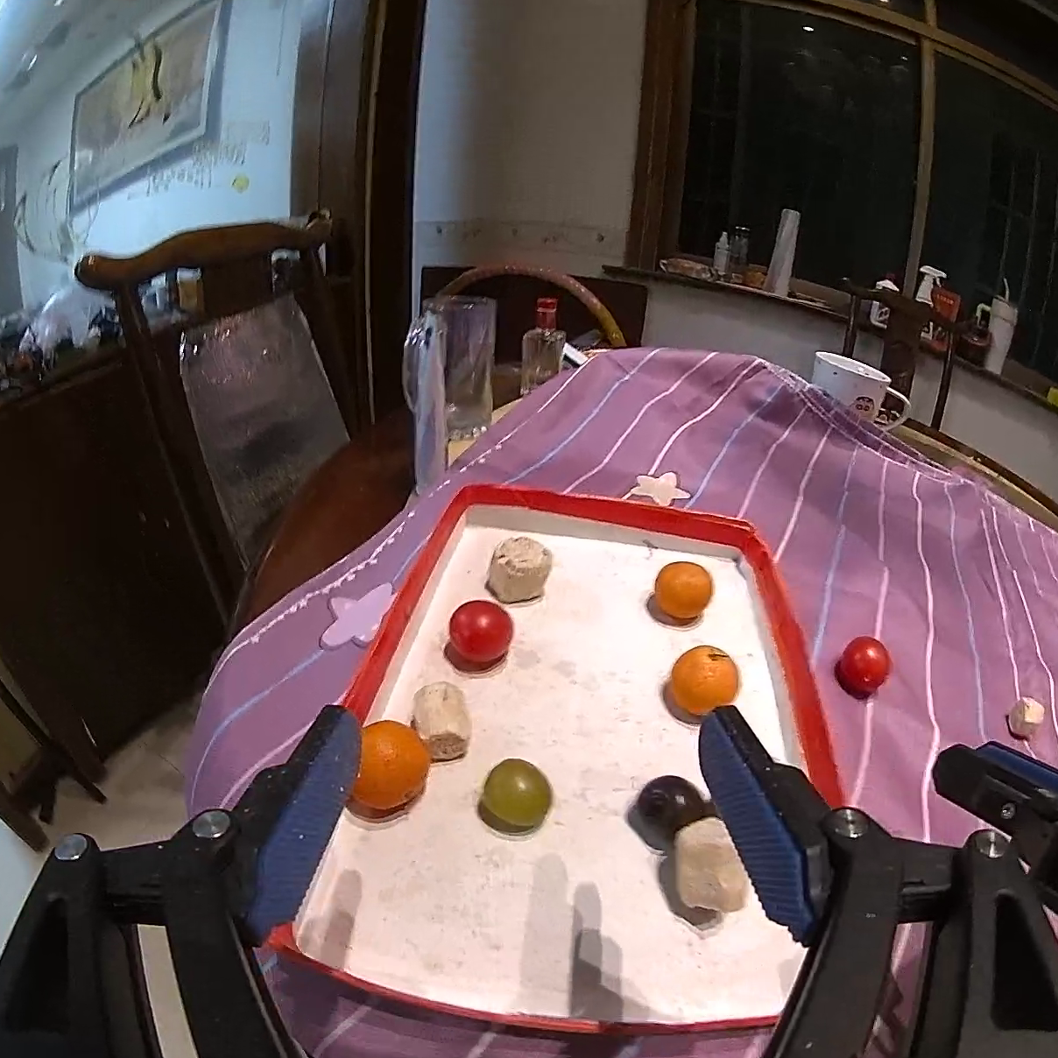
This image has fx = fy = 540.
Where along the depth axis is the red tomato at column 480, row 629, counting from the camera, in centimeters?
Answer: About 25.6 centimeters from the camera.
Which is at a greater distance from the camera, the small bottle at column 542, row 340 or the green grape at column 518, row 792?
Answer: The small bottle is further away.
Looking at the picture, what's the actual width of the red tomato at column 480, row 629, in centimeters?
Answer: Maybe 3.1 centimeters.
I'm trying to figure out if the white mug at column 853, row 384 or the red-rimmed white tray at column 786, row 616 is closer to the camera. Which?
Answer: The red-rimmed white tray, I think.
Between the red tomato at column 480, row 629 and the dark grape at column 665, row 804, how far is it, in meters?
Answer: That's roughly 0.119 meters.
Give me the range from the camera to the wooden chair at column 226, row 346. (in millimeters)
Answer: About 494 millimeters.
